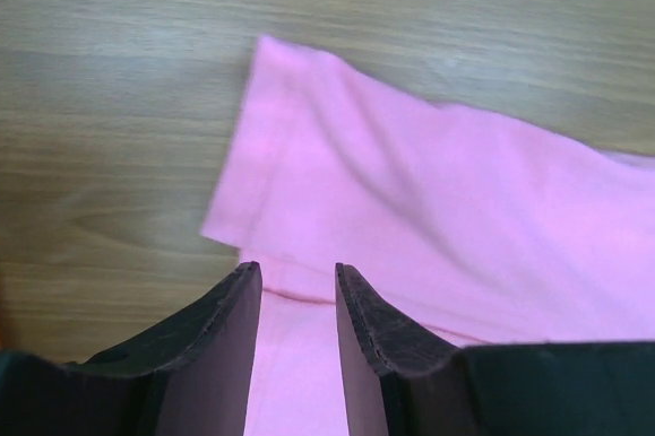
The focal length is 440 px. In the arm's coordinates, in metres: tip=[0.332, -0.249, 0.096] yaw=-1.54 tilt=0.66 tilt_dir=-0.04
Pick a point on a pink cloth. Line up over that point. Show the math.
Pink cloth: pixel (506, 232)
Spot straight below the gripper: (293, 221)
Offset right in the image ≈ 0.110 m
Offset up in the image ≈ -0.006 m
Image right, in the arm's axes = (cos(yaw), sin(yaw)) = (cos(-1.54), sin(-1.54)) = (0.031, -1.000)
Image up, in the arm's axes = (-sin(yaw), cos(yaw)) = (1.000, 0.031)
Move = offset right * image right + offset up * image up = 0.110 * (0.031, -1.000) + (-0.006) * (1.000, 0.031) = (-0.003, -0.110) m
Target = tip + move = (0.332, -0.249) + (-0.003, -0.110) = (0.329, -0.359) m
Length of the move = sqrt((-0.003)^2 + (-0.110)^2) = 0.110 m
Lined up already (within 0.02 m)? 0.110 >= 0.02, so no
